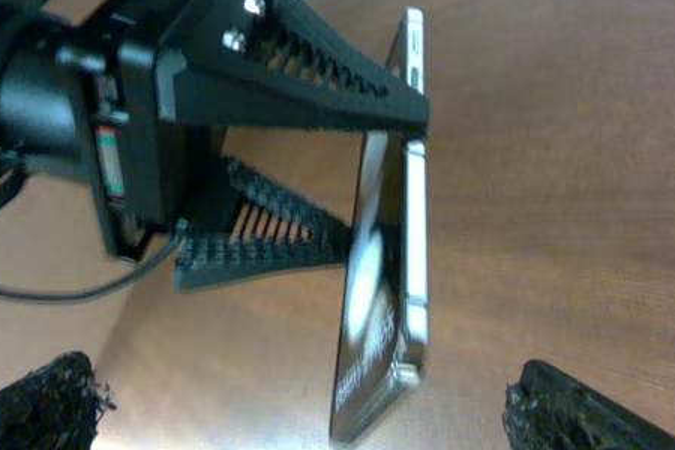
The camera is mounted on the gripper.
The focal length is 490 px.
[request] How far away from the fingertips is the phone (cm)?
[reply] 3.2 cm
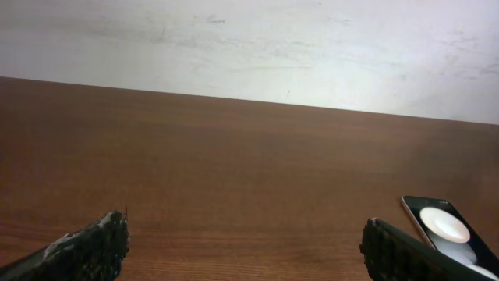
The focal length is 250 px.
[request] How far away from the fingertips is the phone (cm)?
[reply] 34.8 cm
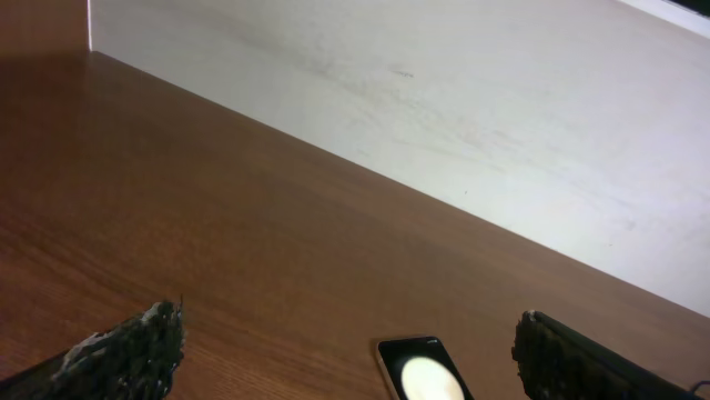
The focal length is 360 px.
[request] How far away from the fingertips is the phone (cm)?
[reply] 24.7 cm
